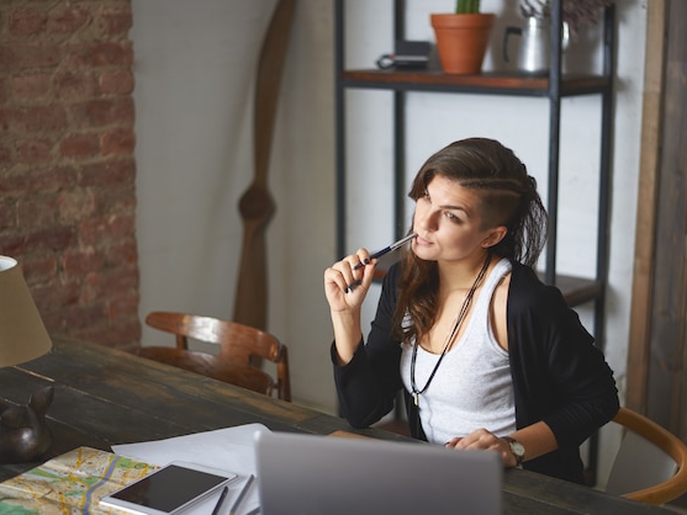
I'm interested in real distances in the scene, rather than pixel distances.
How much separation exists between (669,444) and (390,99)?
1.98 metres

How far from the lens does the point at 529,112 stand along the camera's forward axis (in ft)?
11.3

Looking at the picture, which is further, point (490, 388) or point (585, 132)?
point (585, 132)

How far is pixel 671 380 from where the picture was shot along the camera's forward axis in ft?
10.7

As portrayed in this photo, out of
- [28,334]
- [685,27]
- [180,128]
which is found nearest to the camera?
[28,334]

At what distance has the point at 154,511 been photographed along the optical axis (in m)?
1.71

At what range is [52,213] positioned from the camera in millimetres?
3322

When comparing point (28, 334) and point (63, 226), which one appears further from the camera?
point (63, 226)

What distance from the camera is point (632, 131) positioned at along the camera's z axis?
10.5ft

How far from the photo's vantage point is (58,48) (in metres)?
3.25

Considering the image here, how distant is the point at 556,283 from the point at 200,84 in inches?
55.3

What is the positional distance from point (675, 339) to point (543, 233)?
4.24ft

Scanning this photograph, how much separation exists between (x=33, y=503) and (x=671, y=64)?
2157 millimetres

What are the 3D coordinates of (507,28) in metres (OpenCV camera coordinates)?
(0.50, -0.69, 3.30)

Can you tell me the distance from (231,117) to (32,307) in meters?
2.01

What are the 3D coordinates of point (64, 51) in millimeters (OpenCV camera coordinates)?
(-831, -616, 3271)

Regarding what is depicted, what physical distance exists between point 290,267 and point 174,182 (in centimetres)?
67

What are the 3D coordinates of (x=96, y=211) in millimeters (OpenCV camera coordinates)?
(-776, -146, 3450)

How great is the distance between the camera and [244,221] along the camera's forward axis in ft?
13.2

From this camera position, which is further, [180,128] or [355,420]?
[180,128]

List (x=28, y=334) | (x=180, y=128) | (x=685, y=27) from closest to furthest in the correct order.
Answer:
(x=28, y=334) < (x=685, y=27) < (x=180, y=128)

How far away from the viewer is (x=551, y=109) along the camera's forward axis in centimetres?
302

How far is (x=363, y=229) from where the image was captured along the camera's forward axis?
3.98m
